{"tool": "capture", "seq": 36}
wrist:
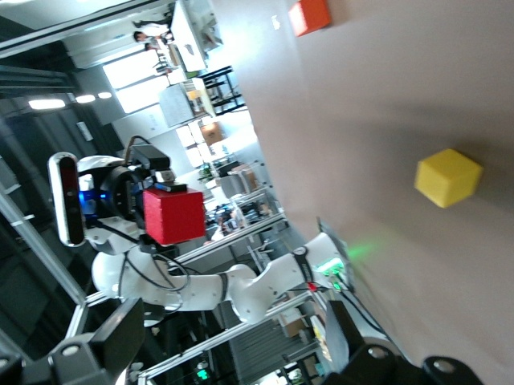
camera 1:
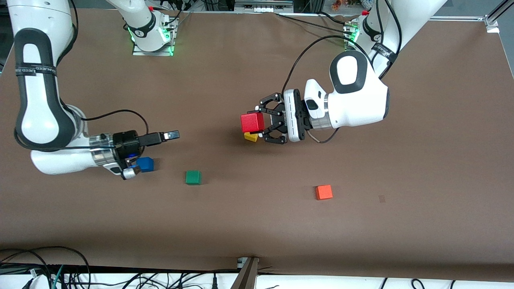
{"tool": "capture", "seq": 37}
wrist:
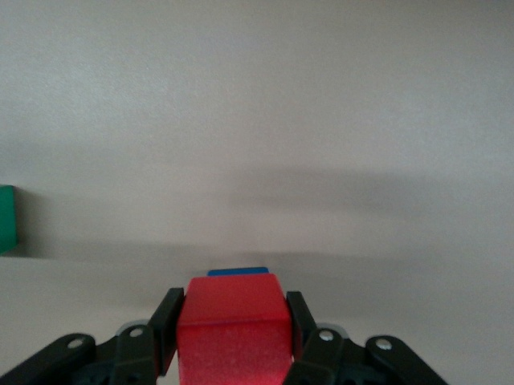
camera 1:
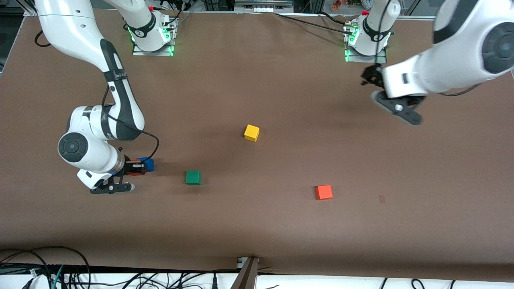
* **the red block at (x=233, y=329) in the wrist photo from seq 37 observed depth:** 13 cm
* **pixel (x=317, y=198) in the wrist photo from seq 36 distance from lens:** 106 cm
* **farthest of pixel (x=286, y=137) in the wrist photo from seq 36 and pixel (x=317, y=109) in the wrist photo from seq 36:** pixel (x=286, y=137) in the wrist photo from seq 36
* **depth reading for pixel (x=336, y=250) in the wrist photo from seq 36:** 106 cm
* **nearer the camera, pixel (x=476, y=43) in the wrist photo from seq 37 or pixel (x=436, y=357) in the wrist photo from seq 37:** pixel (x=476, y=43) in the wrist photo from seq 37
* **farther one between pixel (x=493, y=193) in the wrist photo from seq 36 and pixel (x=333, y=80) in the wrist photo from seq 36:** pixel (x=333, y=80) in the wrist photo from seq 36
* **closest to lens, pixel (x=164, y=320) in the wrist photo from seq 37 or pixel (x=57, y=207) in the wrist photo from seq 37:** pixel (x=164, y=320) in the wrist photo from seq 37
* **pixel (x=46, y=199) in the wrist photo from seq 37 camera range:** 24 cm
